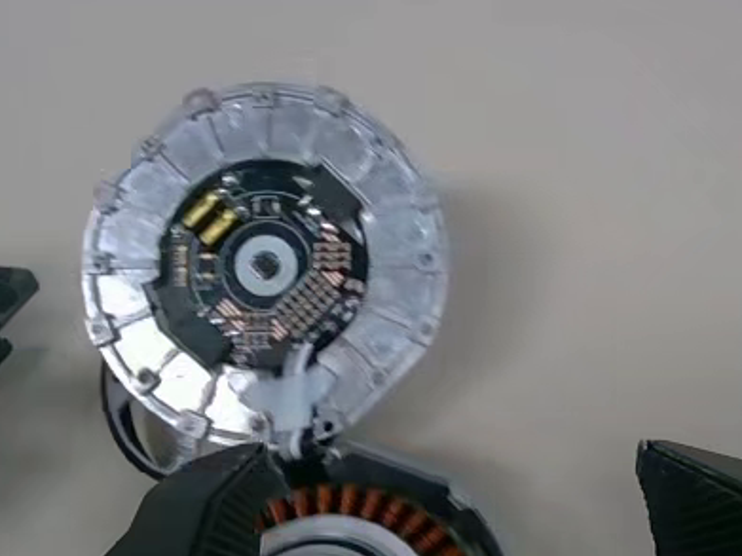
How far should the jaws open to grab the lid located at [266, 253], in cm? Return JSON. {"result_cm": 8.8}
How far away from the viewer does the lid located at [266, 253] sit, in cm? Return JSON. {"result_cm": 18.3}
